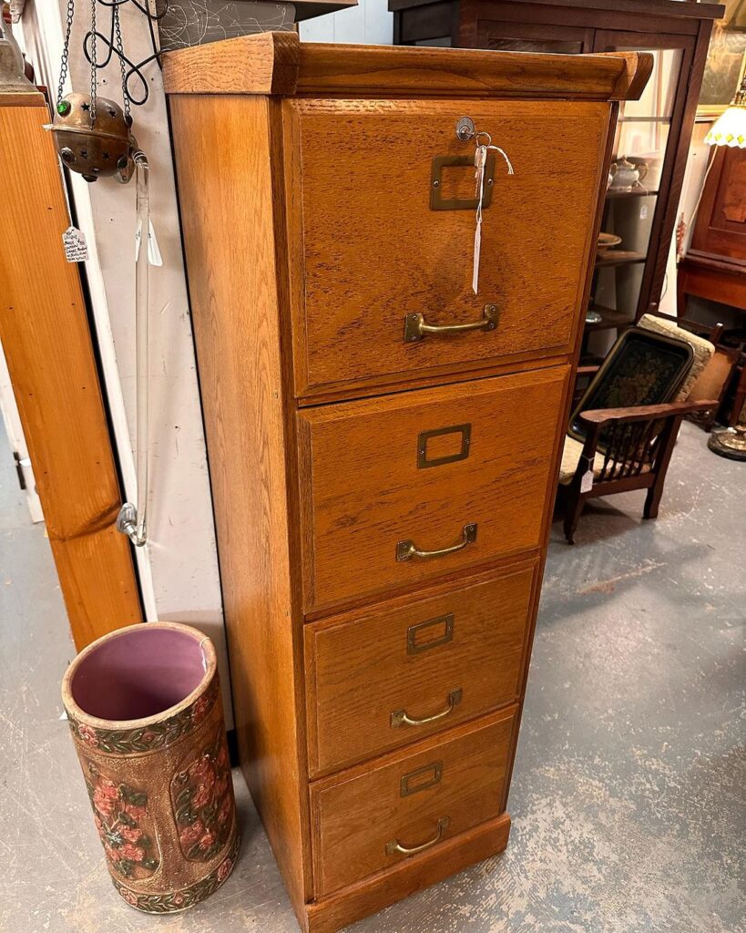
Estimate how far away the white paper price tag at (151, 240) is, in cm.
109.2
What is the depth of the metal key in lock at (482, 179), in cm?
82.2
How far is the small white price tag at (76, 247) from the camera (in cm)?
116.9
